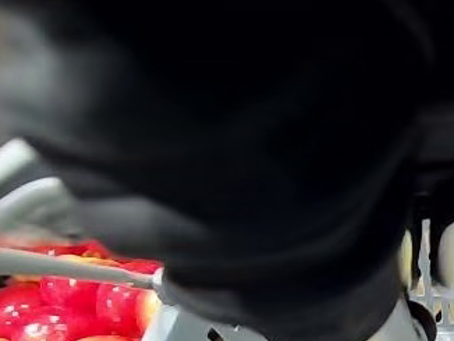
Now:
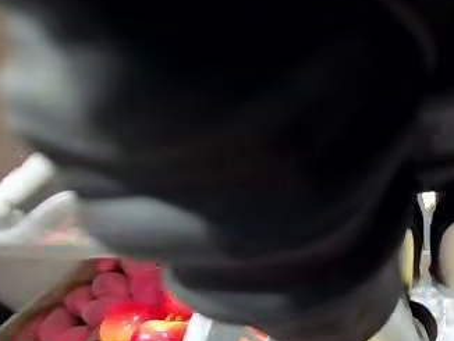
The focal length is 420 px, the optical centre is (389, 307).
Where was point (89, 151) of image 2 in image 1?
on the gripper
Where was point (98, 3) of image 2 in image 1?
on the gripper
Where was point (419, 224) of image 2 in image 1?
on the gripper
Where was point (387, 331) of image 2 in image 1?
on the gripper
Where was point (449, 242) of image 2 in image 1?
on the gripper
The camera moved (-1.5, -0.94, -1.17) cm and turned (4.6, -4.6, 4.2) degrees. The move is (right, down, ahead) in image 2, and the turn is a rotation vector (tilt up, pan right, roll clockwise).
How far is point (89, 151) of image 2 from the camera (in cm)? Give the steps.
In image 1: it moves with the camera, so can't triangulate
Depth ≈ 4.6 cm
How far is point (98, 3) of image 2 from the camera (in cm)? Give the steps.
In image 1: it moves with the camera, so can't triangulate
Depth ≈ 3.7 cm
